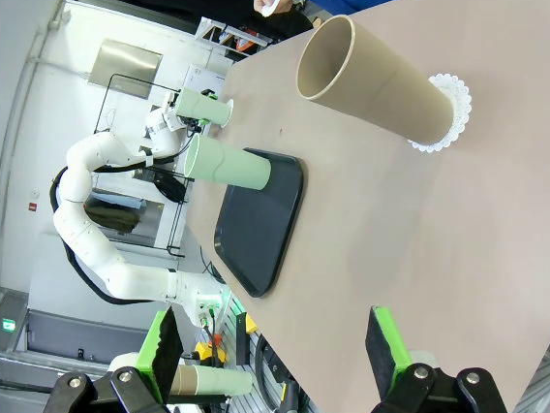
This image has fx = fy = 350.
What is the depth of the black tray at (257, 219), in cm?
69.7
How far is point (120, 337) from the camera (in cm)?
464.7
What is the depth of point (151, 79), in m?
3.953
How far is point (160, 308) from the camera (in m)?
4.583
